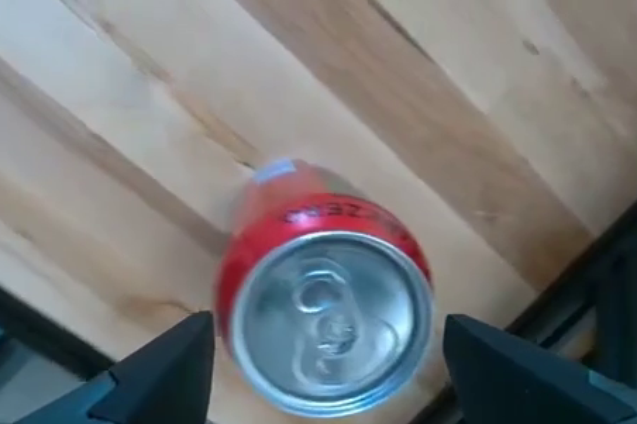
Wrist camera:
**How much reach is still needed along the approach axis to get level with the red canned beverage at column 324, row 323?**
1.1 cm.

